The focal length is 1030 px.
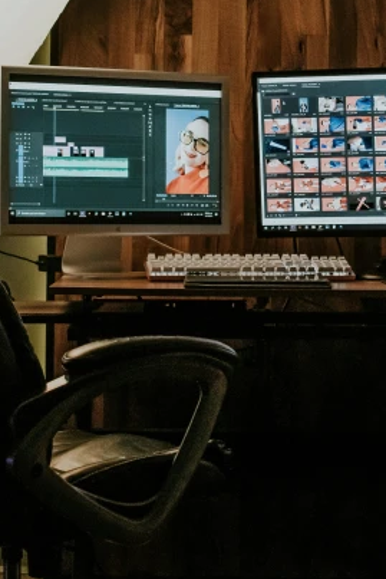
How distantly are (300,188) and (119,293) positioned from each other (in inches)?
25.4

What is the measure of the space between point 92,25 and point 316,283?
3.85 ft

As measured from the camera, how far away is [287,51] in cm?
297

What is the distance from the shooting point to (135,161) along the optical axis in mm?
2695

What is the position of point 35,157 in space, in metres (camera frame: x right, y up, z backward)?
(-0.40, 0.34, -2.64)

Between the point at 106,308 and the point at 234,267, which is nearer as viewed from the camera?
the point at 234,267

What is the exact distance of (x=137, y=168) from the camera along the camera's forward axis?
8.84ft

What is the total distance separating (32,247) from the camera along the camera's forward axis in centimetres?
306

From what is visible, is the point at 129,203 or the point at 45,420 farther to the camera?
the point at 129,203

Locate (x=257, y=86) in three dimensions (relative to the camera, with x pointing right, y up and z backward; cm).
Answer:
(17, 54, -272)

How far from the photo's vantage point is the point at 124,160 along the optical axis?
8.82 feet

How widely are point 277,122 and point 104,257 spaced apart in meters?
0.58

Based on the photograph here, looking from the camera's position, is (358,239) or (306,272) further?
(358,239)

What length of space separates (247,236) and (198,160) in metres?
0.36

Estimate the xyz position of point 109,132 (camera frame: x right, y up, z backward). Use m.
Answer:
(-0.22, 0.41, -2.67)

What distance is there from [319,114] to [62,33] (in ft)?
2.72

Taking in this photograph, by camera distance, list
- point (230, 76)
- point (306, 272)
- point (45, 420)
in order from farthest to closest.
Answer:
1. point (230, 76)
2. point (306, 272)
3. point (45, 420)

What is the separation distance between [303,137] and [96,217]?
59 cm

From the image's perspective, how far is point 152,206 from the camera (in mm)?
2709

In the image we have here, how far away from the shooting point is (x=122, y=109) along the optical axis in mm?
2675

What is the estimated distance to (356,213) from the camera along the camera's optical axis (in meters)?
2.70

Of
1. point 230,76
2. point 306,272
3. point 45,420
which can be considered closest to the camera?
point 45,420

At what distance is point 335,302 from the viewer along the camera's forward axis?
304 cm
